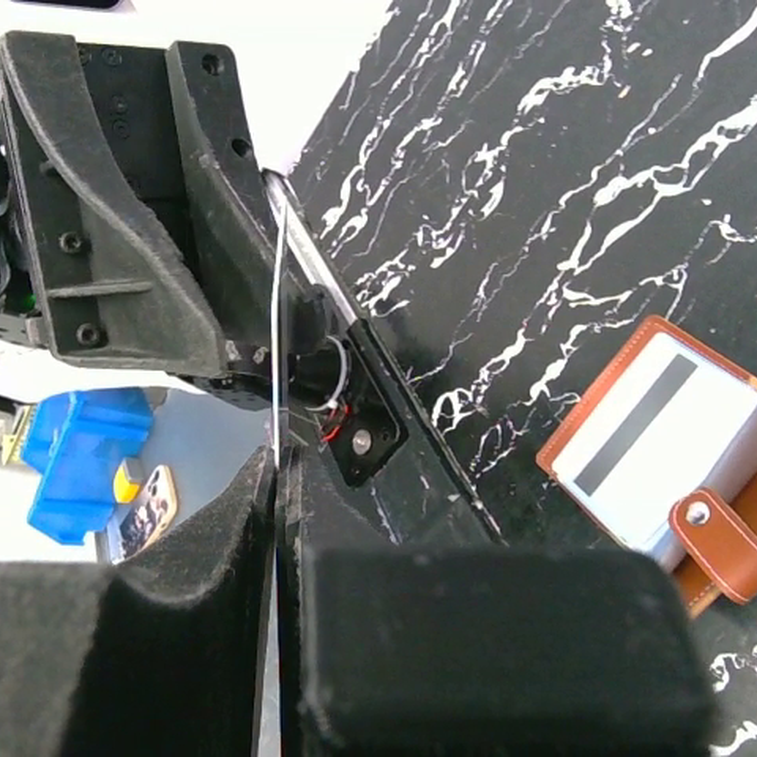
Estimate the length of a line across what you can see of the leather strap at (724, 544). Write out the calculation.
Physical size ≈ 2.1 cm
Edge pixels: (701, 568), (745, 525)
Apparent size = √((745 − 701)² + (568 − 525)²) = 62 px
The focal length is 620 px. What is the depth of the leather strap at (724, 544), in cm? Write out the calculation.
Depth = focal length × physical size ÷ apparent size = 620 × 2.1 ÷ 62 = 21.0 cm
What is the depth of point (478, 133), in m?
0.46
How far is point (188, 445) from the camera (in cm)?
74.8
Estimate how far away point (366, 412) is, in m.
0.50
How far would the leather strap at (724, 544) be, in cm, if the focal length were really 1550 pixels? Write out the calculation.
Depth = focal length × physical size ÷ apparent size = 1550 × 2.1 ÷ 62 = 52.5 cm
